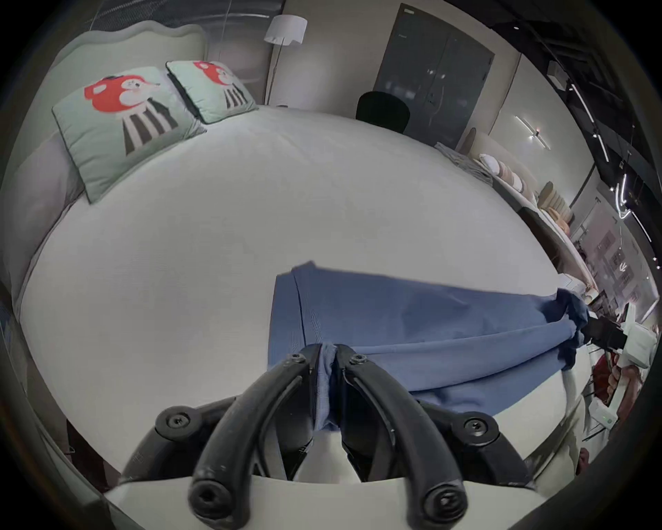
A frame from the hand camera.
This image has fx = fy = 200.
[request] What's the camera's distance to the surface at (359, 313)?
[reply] 6.5 inches
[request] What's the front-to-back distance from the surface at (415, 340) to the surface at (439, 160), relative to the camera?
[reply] 23.8 inches
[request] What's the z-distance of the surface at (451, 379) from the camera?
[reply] 5.2 inches
